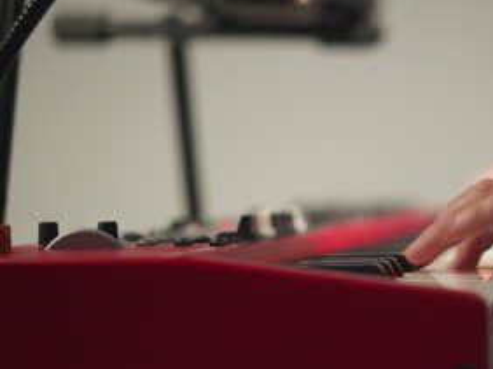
- I'd like the distance from the camera to the black piano key seen at (357, 259). Roughly is fine. Say it as you would aloud.
- eight hundred seventy-five millimetres
